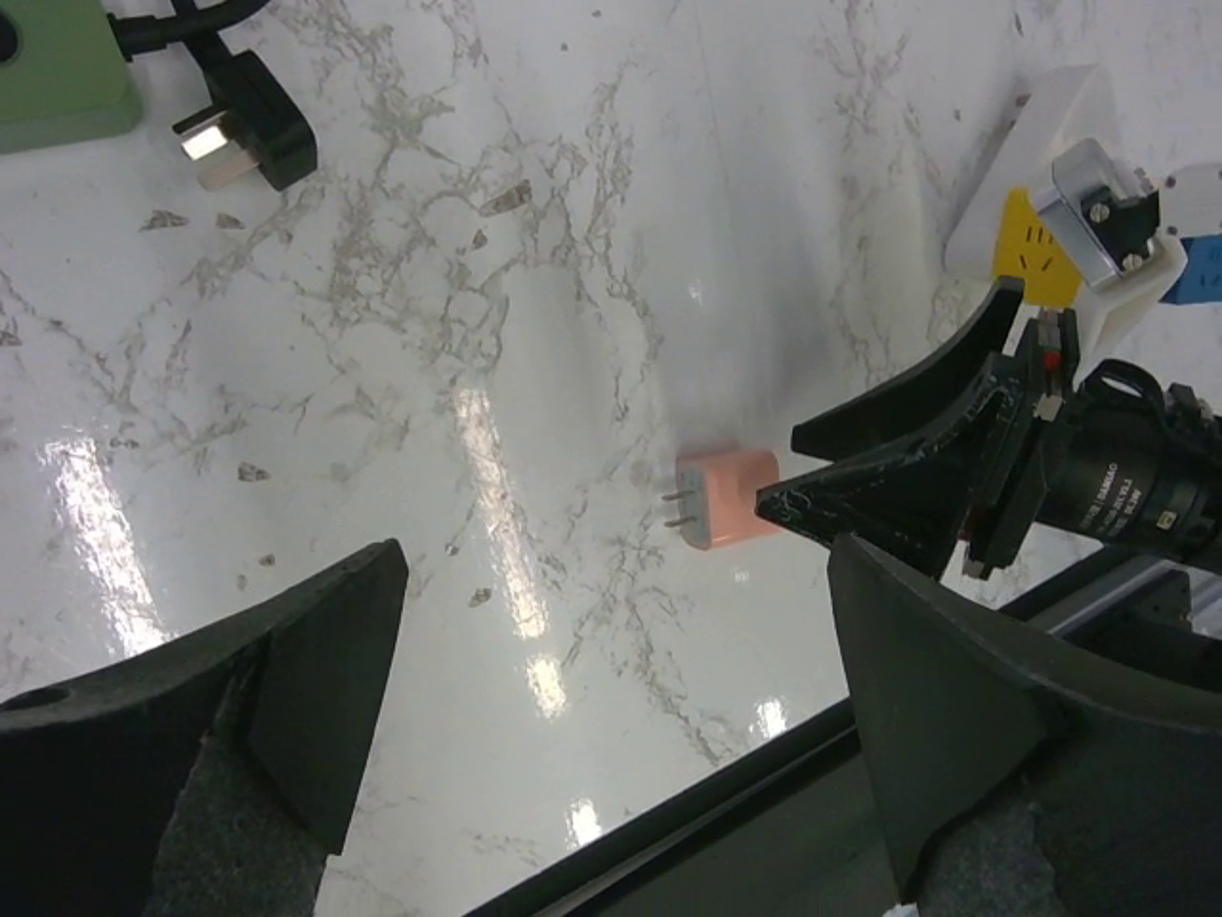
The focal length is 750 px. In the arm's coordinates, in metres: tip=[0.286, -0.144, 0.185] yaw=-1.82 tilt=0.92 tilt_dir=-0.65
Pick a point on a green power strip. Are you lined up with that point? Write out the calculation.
Green power strip: pixel (65, 81)
Where the gripper would land, going straight down: (423, 485)
Offset right in the picture ≈ -0.109 m
Offset up in the picture ≈ 0.125 m
Picture right, in the arm's axes = (cos(yaw), sin(yaw)) = (cos(-1.82), sin(-1.82)) = (-0.247, -0.969)
Picture up, in the arm's axes = (-sin(yaw), cos(yaw)) = (0.969, -0.247)
Move = offset right × picture right + offset up × picture up = -0.109 × (-0.247, -0.969) + 0.125 × (0.969, -0.247) = (0.148, 0.075) m
Goal = tip + move = (0.286, -0.144) + (0.148, 0.075) = (0.434, -0.069) m
Distance to move = √(0.148² + 0.075²) = 0.166 m
Lined up (within 0.02 m)? 0.166 ≥ 0.02, so no
